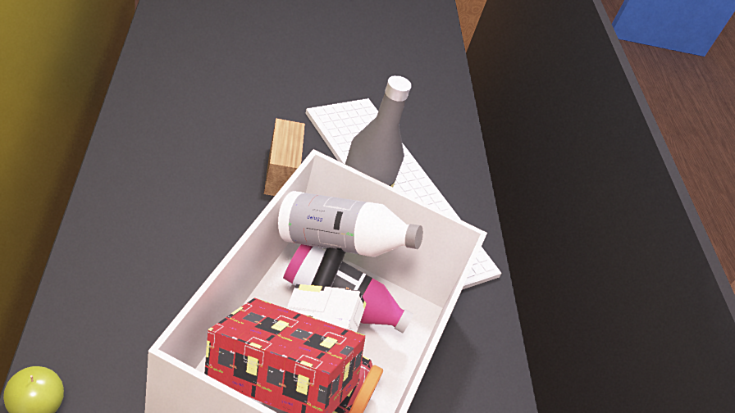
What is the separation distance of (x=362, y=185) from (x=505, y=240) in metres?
0.879

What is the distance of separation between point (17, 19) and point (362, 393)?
2.521 feet

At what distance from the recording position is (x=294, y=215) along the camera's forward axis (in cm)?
95.8

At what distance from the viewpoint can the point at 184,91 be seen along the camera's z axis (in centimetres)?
131.5

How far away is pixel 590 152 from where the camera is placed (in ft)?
4.807

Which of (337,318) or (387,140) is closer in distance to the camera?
(337,318)

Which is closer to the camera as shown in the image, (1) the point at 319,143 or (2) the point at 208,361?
(2) the point at 208,361

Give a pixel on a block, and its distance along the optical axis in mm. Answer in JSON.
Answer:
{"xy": [284, 154], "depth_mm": 1164}

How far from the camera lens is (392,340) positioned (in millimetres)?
1050

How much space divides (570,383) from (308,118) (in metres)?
0.690

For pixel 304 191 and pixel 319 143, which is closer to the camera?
pixel 304 191

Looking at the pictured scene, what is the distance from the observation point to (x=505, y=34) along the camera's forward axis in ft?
6.727

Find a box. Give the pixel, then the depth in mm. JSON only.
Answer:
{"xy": [284, 357], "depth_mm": 781}

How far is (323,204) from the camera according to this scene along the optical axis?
95.3 centimetres

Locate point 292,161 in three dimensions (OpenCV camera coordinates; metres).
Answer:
(-0.115, -0.068, 1.157)

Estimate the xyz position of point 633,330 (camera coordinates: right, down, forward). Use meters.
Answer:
(0.432, 0.202, 1.225)

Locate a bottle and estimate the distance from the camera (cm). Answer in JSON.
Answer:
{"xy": [344, 224], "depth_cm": 93.1}

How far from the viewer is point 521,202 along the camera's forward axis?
176.9 cm

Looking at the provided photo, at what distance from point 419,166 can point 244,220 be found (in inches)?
13.09

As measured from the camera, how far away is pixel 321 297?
2.981ft
